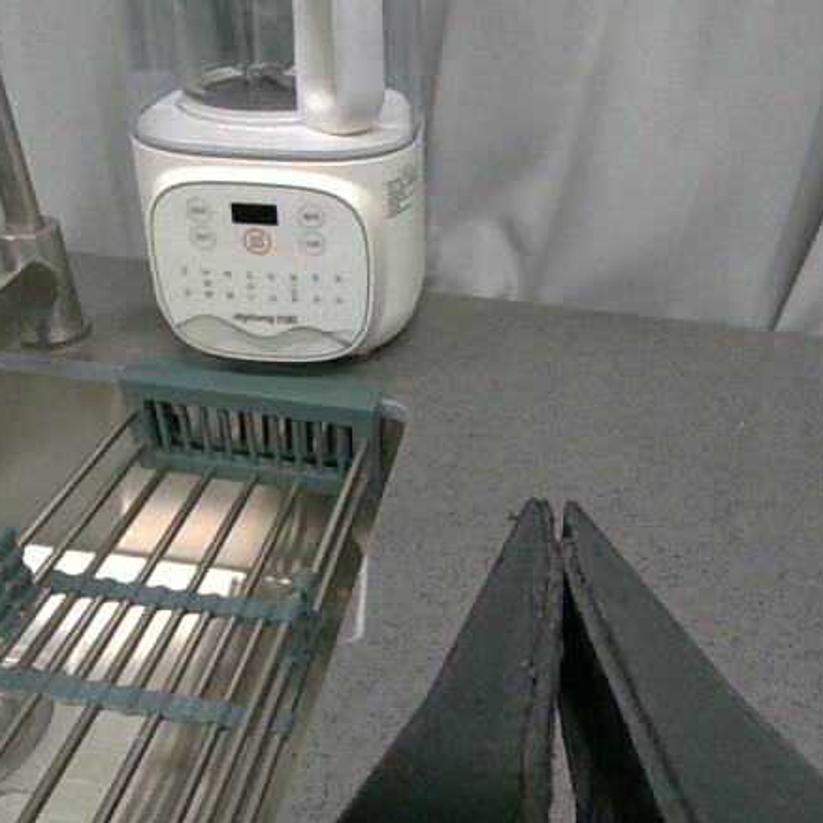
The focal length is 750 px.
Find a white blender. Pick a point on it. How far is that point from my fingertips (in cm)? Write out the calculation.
Where the fingertips would meet: at (548, 523), depth ≈ 10.2 cm
White blender: at (277, 164), depth ≈ 47.0 cm
Forward = object depth - fingertip depth = 47.0 - 10.2 = 36.8 cm
Right of the fingertips ≈ -13.2 cm
Down from the fingertips ≈ -15.8 cm
Distance = sqrt(forward^2 + right^2 + down^2) = sqrt(36.8^2 + (-13.2)^2 + (-15.8)^2) = 42.2 cm
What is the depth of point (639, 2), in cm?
55.4
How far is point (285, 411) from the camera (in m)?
0.539
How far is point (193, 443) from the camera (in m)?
0.580
